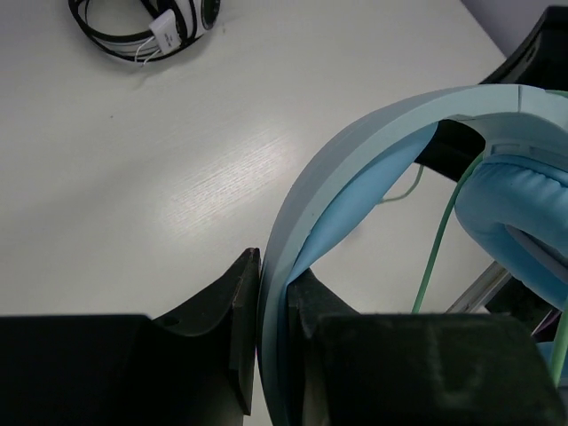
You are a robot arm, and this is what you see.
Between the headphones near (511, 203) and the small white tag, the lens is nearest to the headphones.
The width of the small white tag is 0.028 metres.
